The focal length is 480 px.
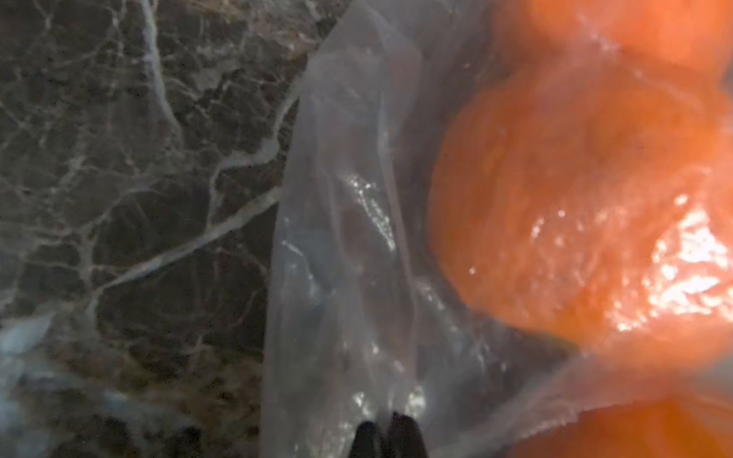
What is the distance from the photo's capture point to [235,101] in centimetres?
11.7

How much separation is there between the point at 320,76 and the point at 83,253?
6.7 cm

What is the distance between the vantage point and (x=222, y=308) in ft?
0.374

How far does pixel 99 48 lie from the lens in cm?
10.5

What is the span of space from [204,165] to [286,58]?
0.033m

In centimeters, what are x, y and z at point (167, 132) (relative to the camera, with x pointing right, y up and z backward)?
(-4.5, 2.1, -11.0)

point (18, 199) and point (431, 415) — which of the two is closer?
point (18, 199)

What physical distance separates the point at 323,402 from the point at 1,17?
0.343 feet

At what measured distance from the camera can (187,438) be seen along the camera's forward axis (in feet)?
0.362

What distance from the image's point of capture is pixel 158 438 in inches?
4.25

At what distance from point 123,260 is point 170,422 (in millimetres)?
33

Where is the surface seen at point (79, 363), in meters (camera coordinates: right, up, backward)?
(-0.057, -0.024, -0.102)

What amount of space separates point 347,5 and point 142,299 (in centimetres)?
8.7

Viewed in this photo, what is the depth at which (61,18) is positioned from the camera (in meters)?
0.102

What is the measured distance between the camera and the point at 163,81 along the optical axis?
110mm

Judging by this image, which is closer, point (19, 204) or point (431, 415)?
point (19, 204)

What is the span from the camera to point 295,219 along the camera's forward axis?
122 millimetres

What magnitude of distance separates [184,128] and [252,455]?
7.1 centimetres

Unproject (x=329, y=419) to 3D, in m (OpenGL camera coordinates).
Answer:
(-0.008, -0.041, -0.120)

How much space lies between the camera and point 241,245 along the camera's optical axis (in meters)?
0.116
